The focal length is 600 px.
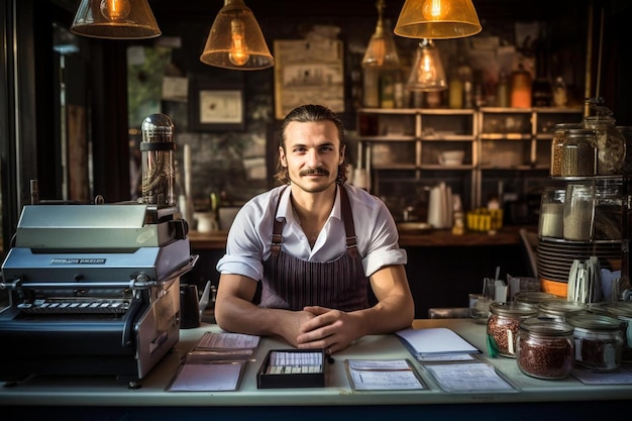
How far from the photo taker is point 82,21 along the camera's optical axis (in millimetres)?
2156

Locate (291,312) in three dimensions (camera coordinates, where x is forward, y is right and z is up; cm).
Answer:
(208, -9, -35)

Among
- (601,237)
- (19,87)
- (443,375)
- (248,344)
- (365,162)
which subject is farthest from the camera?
(365,162)

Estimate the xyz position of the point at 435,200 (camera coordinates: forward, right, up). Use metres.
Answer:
(5.43, 1.08, 0.09)

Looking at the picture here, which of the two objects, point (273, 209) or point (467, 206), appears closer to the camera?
point (273, 209)

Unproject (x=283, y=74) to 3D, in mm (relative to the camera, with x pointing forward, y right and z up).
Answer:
(5848, -320, 1329)

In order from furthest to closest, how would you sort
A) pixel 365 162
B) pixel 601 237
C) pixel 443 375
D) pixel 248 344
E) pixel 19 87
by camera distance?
pixel 365 162
pixel 19 87
pixel 601 237
pixel 248 344
pixel 443 375

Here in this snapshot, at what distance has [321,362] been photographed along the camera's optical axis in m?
1.74

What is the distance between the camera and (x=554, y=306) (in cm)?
204

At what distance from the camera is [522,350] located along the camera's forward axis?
1741 mm

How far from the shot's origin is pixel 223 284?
232cm

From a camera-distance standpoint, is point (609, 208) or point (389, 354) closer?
point (389, 354)

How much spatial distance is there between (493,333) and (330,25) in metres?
4.55

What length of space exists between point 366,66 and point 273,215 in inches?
94.0

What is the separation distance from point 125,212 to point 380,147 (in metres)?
4.34

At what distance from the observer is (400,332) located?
2.18 m

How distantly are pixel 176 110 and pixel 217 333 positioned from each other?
4.06 meters

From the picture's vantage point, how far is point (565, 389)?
1.63 m

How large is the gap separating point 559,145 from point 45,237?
1987 mm

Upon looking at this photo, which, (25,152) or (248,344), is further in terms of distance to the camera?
(25,152)

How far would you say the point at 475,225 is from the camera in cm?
534

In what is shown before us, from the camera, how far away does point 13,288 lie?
5.56 feet

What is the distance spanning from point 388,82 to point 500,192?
1573 millimetres
